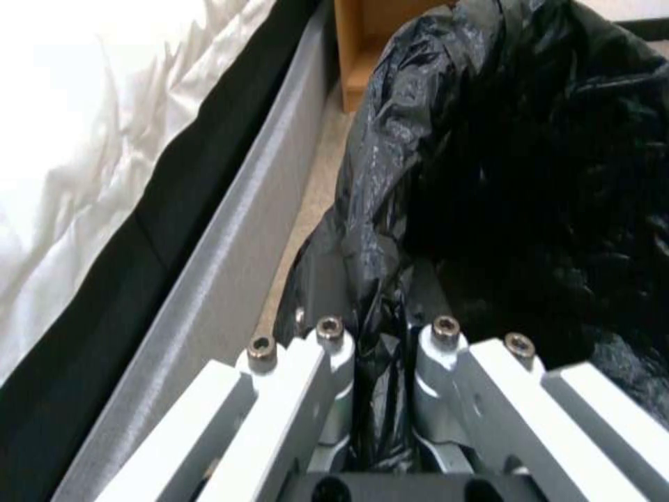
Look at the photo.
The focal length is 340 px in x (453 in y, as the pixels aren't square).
Taking depth into account, the trash bin near <530, 175> and pixel <24, 153> are 0.321 m apart.
From the lens, the trash bin near <530, 175> is about 0.175 m away.
Measured from the camera, pixel <25, 130> is 0.233 m away.
Pixel <144, 427> appears at a camera distance of 0.370 m.
In this photo, of pixel <24, 153> and pixel <351, 316>, the one closer to the camera is pixel <351, 316>.
